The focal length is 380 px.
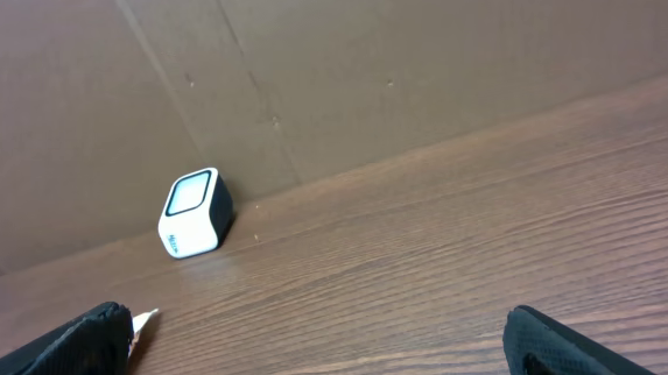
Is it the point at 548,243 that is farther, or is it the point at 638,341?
the point at 548,243

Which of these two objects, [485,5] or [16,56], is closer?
[485,5]

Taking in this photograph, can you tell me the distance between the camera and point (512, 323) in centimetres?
9.2

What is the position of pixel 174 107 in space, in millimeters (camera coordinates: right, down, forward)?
(-266, -133, 621)

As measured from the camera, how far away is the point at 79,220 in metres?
0.766

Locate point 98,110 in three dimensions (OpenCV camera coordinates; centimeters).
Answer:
(-40.5, -13.3, 63.6)

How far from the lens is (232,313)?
0.416 metres

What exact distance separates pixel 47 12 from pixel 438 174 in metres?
0.634

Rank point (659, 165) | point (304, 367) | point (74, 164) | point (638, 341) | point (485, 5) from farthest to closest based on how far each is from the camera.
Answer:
point (74, 164) → point (485, 5) → point (659, 165) → point (304, 367) → point (638, 341)

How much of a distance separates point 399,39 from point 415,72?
5.5cm

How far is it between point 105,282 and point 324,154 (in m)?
0.414

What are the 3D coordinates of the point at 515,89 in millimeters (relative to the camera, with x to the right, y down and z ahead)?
(269, -146, 562)

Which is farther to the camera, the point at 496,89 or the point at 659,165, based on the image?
the point at 496,89

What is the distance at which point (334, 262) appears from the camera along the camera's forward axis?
0.433 m

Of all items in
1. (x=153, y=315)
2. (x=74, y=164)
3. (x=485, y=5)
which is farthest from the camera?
(x=74, y=164)

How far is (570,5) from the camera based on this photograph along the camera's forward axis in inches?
19.76

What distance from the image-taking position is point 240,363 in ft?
1.138

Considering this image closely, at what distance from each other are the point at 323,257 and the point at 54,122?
0.565 m

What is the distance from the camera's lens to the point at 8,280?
77.7cm

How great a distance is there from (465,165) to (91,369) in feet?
1.634

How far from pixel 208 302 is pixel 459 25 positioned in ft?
1.623

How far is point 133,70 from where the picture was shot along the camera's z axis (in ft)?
1.951

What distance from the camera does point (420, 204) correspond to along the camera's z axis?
1.556 feet
